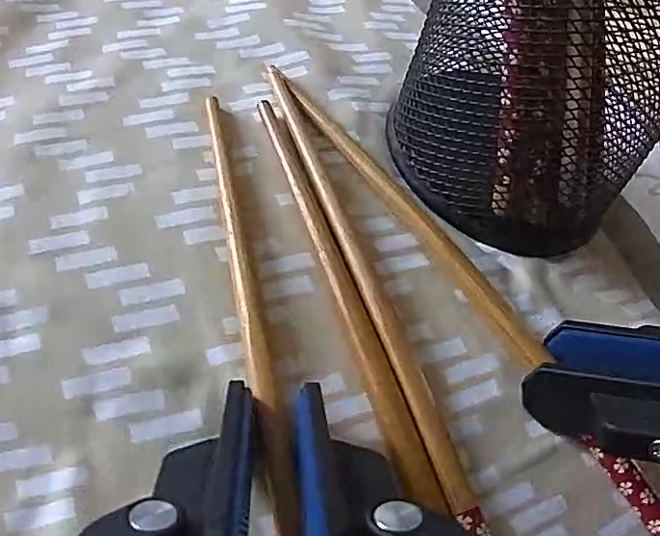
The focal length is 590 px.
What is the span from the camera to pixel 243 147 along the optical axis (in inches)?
6.87

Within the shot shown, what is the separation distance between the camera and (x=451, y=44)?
0.150 meters

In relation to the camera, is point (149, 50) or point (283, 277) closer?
point (283, 277)

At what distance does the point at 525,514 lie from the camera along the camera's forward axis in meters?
0.128

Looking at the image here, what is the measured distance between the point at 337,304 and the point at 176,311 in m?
0.040

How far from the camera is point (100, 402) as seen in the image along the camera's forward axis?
0.401ft

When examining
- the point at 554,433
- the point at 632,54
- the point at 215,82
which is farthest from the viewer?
the point at 215,82

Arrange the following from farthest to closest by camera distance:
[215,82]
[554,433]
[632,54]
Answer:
[215,82] → [554,433] → [632,54]

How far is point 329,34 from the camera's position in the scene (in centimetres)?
21.8

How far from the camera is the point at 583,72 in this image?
0.127 meters

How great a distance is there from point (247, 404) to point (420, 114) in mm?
100

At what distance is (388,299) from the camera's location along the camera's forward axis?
150mm

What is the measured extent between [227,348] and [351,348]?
30 millimetres

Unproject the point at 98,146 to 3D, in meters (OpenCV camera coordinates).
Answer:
(-0.068, -0.036, 0.163)

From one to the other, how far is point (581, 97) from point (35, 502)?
0.508ft

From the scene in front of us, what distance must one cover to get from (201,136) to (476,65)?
0.084m

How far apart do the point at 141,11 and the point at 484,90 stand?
0.139 m

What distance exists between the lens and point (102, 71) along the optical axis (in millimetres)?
183

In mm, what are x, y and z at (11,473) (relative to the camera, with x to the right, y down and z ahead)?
(-67, 45, 108)

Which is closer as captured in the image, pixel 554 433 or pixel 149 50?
pixel 554 433

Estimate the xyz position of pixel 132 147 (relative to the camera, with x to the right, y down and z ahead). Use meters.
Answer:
(-0.058, -0.036, 0.166)

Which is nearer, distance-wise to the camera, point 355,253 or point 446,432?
point 446,432

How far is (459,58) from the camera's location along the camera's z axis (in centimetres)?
14.9
